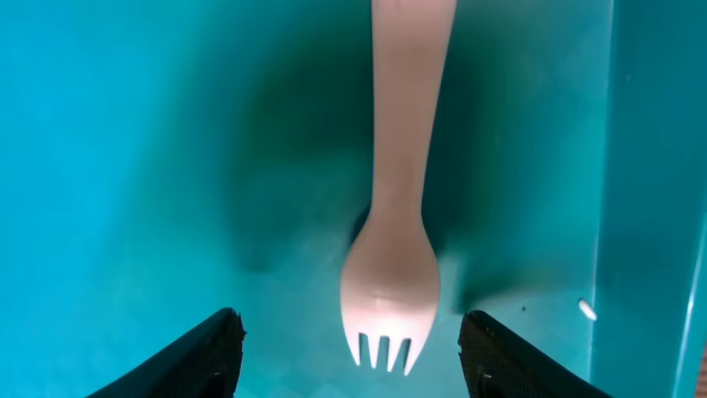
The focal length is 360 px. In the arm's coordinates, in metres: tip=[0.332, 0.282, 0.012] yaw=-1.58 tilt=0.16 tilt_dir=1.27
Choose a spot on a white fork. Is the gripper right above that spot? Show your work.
White fork: at (391, 272)
Spot straight below the gripper: (351, 321)
Error right in the image ≈ 0.011 m
Error up in the image ≈ 0.017 m
Image right, in the arm's axes = (cos(yaw), sin(yaw)) = (cos(-1.58), sin(-1.58)) = (-0.009, -1.000)
Image up, in the arm's axes = (-sin(yaw), cos(yaw)) = (1.000, -0.009)
Move = error right * image right + error up * image up = 0.011 * (-0.009, -1.000) + 0.017 * (1.000, -0.009) = (0.017, -0.011) m
Target = tip + move = (0.332, 0.282) + (0.017, -0.011) = (0.349, 0.271) m
Length of the move = sqrt(0.017^2 + (-0.011)^2) = 0.02025 m
Lined up (within 0.02 m)? 0.02025 >= 0.02, so no
